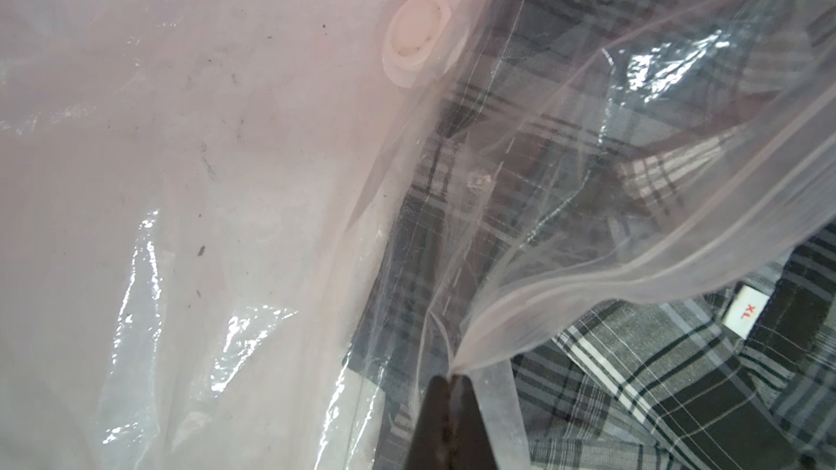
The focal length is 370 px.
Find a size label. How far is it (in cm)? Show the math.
Location: (748, 305)
Endpoints: (732, 330), (757, 289)
Size in the image = sqrt((757 - 732)^2 + (330 - 289)^2) = 48 px
Real size ≈ 1.9 cm
Distance from the camera = focal length * real size / size in the image = 370 * 1.9 / 48 = 14.6 cm
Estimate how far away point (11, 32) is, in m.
0.243
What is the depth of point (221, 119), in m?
0.224
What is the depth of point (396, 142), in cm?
21.0
